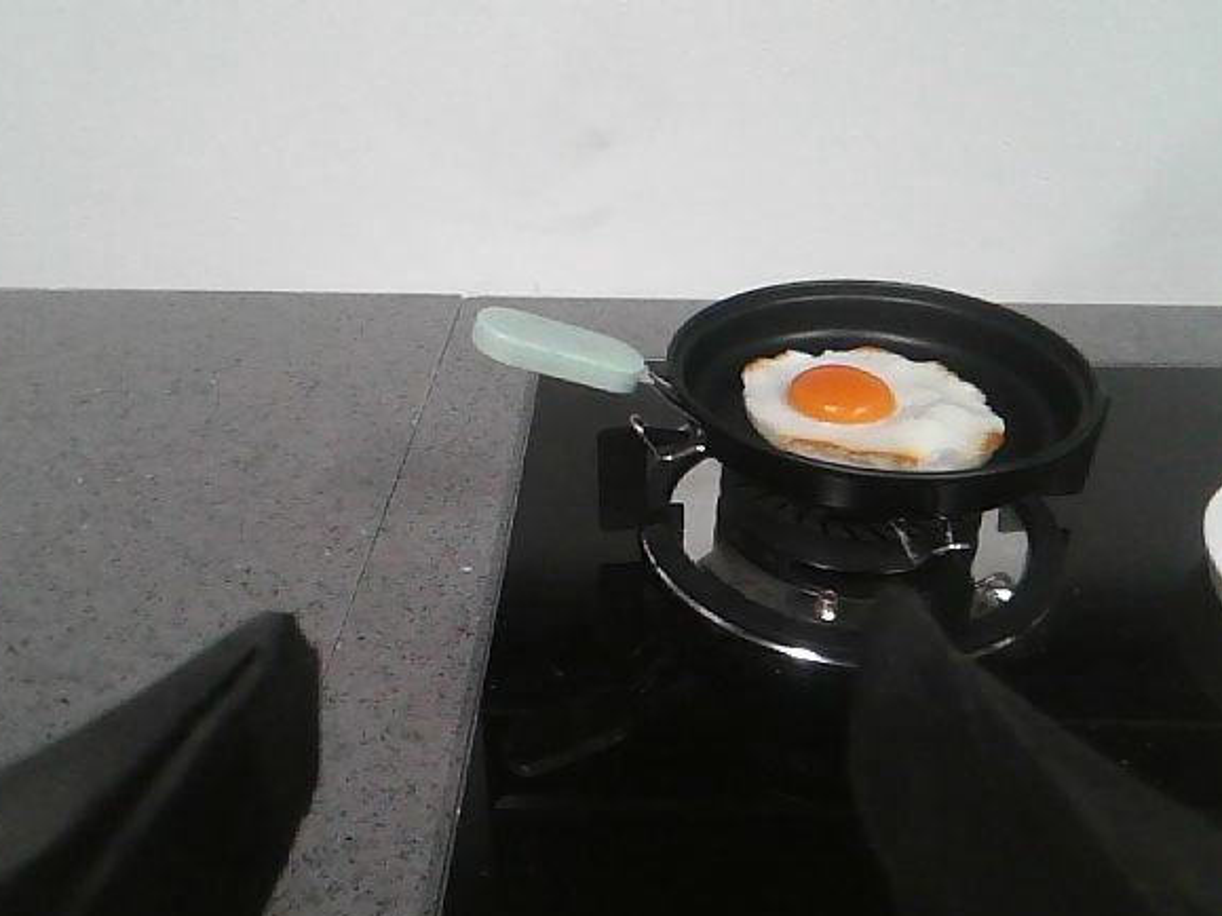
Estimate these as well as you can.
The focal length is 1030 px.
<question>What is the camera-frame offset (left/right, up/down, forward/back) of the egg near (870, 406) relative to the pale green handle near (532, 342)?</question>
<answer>5.1 inches to the right, 0.8 inches down and 1.7 inches forward.</answer>
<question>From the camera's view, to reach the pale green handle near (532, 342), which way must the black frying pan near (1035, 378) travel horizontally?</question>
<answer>Left.</answer>
